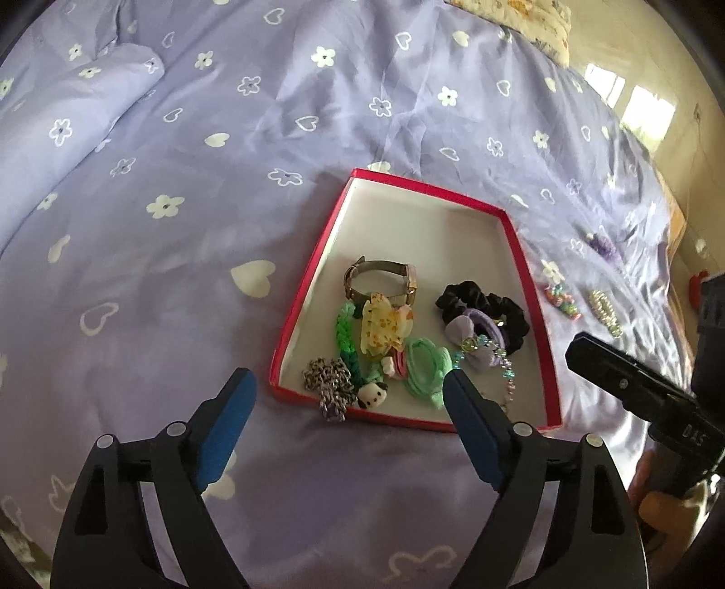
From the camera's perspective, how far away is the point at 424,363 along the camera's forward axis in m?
0.192

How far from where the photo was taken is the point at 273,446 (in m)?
0.143

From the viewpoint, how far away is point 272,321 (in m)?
0.197

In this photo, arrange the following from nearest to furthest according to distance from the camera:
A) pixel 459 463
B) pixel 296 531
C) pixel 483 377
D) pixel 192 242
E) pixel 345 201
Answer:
1. pixel 296 531
2. pixel 459 463
3. pixel 483 377
4. pixel 192 242
5. pixel 345 201

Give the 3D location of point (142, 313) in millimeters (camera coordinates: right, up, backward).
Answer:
(-155, -12, -167)

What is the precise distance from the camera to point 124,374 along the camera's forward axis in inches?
5.33

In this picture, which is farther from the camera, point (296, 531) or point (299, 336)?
point (299, 336)

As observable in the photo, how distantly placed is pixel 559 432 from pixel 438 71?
1.891 ft

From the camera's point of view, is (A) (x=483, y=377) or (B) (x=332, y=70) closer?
(A) (x=483, y=377)

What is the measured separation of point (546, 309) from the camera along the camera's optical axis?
0.264 metres

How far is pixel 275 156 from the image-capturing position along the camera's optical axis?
1.077 ft

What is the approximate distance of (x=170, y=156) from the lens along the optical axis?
0.288 meters

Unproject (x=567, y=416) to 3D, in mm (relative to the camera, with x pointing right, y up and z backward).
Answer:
(196, -107, -178)

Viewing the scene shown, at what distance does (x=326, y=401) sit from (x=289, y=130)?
1.283 ft

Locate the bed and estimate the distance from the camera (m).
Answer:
(181, 281), 0.195 m

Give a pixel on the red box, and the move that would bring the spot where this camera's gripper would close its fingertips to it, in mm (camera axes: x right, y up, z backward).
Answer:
[525, 267], offset (188, 67, -124)

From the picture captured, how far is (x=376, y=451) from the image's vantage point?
147 mm

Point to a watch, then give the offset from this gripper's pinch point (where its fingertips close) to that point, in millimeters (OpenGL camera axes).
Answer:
(380, 282), offset (28, 48, -117)

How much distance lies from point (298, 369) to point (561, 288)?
1.088 ft

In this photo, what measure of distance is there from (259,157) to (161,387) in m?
0.298
